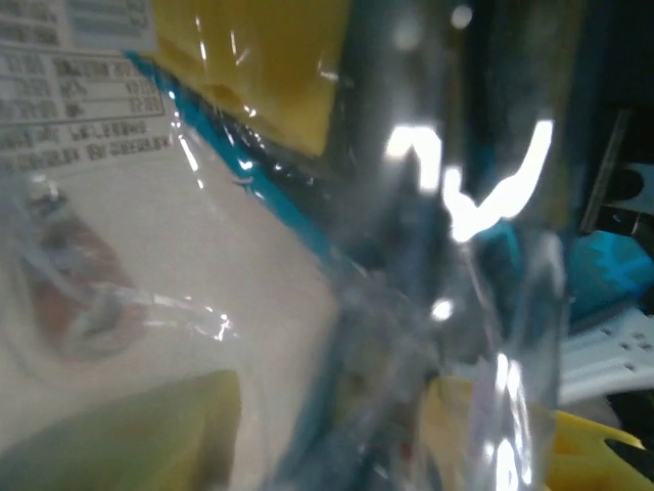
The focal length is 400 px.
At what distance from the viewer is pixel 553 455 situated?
0.185ft

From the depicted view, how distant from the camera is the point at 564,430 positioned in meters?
0.07

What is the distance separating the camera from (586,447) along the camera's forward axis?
5.9 cm

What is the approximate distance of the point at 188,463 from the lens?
0.223ft

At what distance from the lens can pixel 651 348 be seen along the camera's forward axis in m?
0.48

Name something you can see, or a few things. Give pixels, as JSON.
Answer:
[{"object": "printed label", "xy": [72, 113]}]

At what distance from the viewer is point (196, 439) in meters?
0.07
